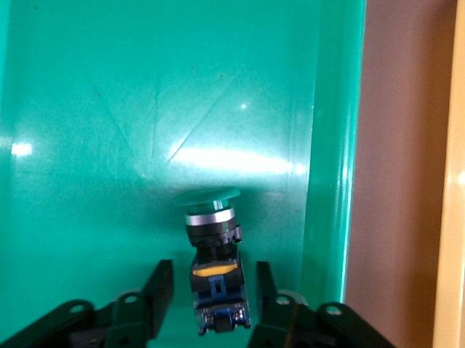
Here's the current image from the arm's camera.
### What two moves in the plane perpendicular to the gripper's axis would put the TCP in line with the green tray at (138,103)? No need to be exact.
Left: 5 centimetres, then up: 10 centimetres

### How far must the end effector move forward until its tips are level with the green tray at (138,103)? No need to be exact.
4 centimetres

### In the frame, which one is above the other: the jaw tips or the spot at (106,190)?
The spot at (106,190)

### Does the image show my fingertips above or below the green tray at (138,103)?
Below

